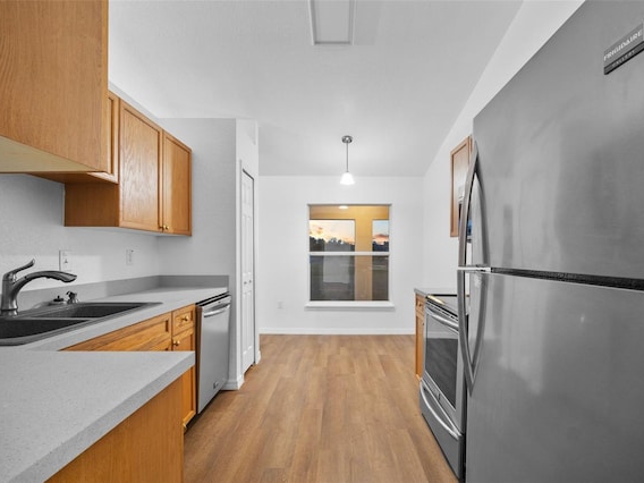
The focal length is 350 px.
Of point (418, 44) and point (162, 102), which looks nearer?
point (418, 44)

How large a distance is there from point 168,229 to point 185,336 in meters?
0.87

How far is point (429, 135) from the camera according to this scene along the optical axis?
398 centimetres

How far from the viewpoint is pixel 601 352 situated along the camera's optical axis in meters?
0.67

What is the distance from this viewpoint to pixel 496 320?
107 cm

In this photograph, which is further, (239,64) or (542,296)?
(239,64)

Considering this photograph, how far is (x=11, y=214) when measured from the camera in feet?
6.14

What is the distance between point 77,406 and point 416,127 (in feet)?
12.7

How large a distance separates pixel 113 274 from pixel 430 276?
3661 millimetres

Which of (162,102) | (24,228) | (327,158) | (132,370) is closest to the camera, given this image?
(132,370)

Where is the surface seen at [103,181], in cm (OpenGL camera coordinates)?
(-133, 36, -216)

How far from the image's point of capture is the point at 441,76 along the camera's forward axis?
9.67ft

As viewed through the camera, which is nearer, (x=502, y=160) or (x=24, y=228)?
(x=502, y=160)

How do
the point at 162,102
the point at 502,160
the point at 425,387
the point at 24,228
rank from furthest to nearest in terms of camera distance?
the point at 162,102 → the point at 425,387 → the point at 24,228 → the point at 502,160

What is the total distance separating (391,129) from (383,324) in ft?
9.48

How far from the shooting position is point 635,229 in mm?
594

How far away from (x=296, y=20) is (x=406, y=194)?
3.34 meters

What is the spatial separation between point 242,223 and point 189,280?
0.70 metres

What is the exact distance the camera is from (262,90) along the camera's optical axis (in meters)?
3.17

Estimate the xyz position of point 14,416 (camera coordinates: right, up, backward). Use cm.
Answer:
(-51, -29, -59)

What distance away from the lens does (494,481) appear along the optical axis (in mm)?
1087

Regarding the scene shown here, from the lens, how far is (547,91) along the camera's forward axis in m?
0.85

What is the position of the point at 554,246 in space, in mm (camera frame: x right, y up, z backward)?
(551, -12, -810)
